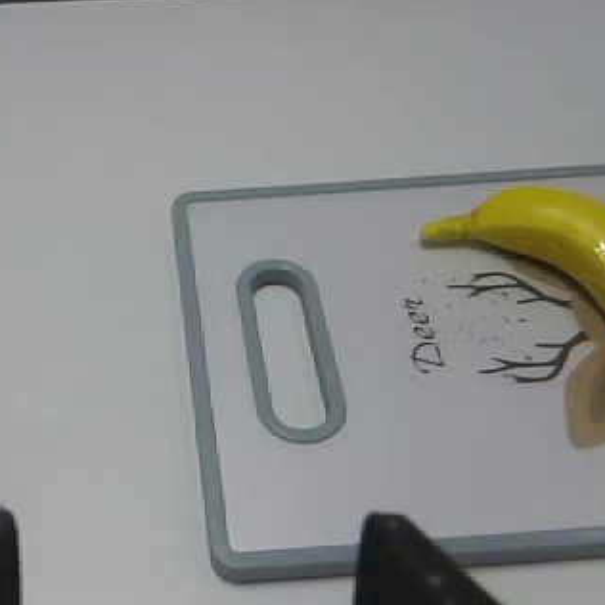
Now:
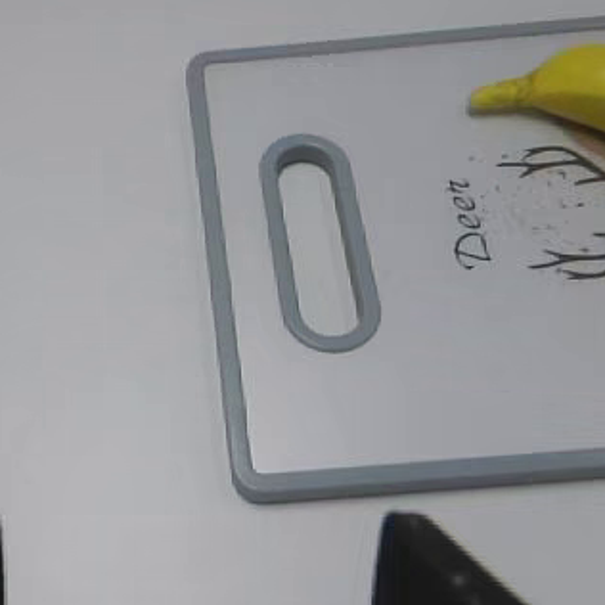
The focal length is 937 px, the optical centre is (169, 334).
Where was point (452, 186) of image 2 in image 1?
[408, 303]
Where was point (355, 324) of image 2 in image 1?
[323, 419]
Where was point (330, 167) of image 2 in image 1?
[299, 288]
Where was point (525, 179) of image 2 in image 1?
[472, 298]
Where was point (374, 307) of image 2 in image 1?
[340, 404]
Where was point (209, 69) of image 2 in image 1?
[192, 206]
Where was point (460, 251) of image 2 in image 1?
[417, 358]
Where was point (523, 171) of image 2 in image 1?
[470, 292]
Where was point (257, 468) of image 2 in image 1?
[234, 547]
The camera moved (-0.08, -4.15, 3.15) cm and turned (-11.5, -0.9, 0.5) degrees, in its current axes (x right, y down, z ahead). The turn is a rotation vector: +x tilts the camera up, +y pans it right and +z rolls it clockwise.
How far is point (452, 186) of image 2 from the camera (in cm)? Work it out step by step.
Match in image 1: (408, 303)
Lens distortion: small
Corrected for the turn = (408, 303) rotated by (11.5, 0.9, -0.5) degrees = (430, 108)
Parallax in y = 108 − 186 = -78 px
Pixels from centre = 108 − 334 = -226 px
Depth = (focal length × move down − pixels from centre × move ahead) ÷ parallax = (937 × (-4.15) − (-226) × 3.15) ÷ (-78) = (-3888.55 − (-711.9)) ÷ (-78) = -3176.65 ÷ (-78) = 40.7 cm
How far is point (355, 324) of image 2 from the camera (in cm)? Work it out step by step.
Match in image 1: (323, 419)
Lens distortion: small
Corrected for the turn = (323, 419) rotated by (11.5, 0.9, -0.5) degrees = (338, 229)
Parallax in y = 229 − 324 = -95 px
Pixels from centre = 229 − 334 = -105 px
Depth = (focal length × move down − pixels from centre × move ahead) ÷ parallax = (937 × (-4.15) − (-105) × 3.15) ÷ (-95) = (-3888.55 − (-330.75)) ÷ (-95) = -3557.8 ÷ (-95) = 37.5 cm
